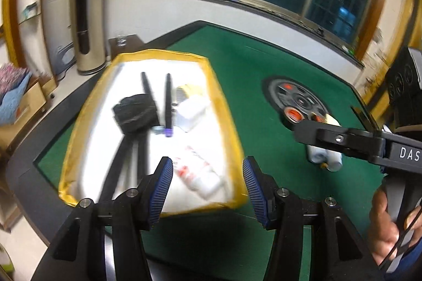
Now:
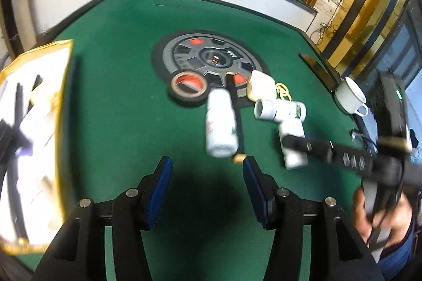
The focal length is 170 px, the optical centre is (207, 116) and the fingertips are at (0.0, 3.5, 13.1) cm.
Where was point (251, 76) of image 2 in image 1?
[325, 117]
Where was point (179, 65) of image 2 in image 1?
[283, 102]
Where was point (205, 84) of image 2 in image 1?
[302, 118]
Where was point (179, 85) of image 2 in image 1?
[289, 115]
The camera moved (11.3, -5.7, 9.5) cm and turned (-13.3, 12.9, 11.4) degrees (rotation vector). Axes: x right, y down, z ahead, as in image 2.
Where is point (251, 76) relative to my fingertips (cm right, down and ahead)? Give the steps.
Same point in image 1: (325, 117)
Lens distortion: too large to triangulate
Depth ≈ 25.7 cm
Right of the camera ≈ 7.0 cm
Down from the camera ≈ -6.3 cm
Offset = (right, down, depth) - fingertips = (7.0, -6.3, 25.7) - (0.0, 3.5, 13.1) = (7.0, -9.8, 12.6) cm
If I closed now, would that point be between the fingertips? no
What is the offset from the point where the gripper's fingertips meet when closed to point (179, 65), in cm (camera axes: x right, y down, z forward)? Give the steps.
Same point in image 1: (283, 102)
Lens distortion: too large to triangulate
Depth ≈ 25.7 cm
Right of the camera ≈ -4.3 cm
Down from the camera ≈ -8.1 cm
Offset = (right, down, depth) - fingertips = (-4.3, -8.1, 25.7) - (0.0, 3.5, 13.1) = (-4.3, -11.6, 12.6) cm
If I closed now, would that point be between the fingertips? no
